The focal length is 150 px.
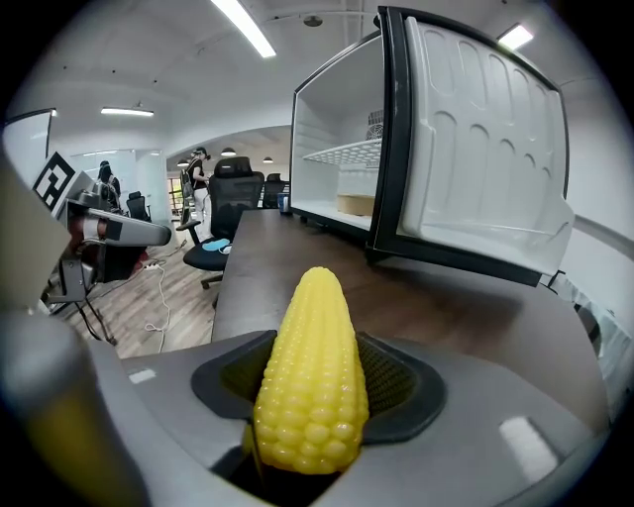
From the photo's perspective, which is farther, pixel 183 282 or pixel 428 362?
pixel 183 282

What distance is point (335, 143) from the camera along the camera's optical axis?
50.9cm

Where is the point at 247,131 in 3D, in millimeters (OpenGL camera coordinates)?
(-1510, 2660, -2506)

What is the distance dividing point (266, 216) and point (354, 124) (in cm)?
50.0

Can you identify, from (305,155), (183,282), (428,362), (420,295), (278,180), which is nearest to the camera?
(428,362)

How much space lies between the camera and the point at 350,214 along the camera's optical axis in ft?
1.13

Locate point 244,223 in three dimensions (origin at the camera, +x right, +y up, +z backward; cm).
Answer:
(-24.9, 10.6, -47.4)

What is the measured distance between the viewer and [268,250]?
0.916ft

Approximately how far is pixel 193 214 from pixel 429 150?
109.97 inches

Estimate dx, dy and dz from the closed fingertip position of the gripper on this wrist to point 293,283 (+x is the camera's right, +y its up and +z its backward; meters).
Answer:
(-0.023, 0.016, -0.080)

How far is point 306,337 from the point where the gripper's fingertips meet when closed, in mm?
33

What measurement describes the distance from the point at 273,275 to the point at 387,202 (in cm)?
18.6

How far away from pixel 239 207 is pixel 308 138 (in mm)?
973

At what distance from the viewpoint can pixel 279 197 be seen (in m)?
0.60

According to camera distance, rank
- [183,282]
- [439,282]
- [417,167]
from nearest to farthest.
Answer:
[417,167]
[439,282]
[183,282]

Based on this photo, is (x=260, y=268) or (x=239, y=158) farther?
(x=239, y=158)

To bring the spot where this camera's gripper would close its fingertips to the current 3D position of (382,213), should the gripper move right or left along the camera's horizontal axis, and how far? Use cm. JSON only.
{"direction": "right", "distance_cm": 9.9}

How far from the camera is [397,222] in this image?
191 mm

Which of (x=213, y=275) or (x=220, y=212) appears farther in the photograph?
(x=213, y=275)

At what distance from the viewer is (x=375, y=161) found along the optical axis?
420 millimetres

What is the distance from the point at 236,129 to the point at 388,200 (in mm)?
3931

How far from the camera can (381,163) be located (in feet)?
0.57

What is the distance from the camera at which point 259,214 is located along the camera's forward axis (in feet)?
2.08

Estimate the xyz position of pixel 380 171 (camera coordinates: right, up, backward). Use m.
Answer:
(0.087, 0.113, -0.180)

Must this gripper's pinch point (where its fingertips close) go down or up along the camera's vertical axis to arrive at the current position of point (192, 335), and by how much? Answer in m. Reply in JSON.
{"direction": "down", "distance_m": 0.495}

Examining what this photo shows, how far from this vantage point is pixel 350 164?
1.704ft

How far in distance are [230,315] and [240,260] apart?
12.2 cm
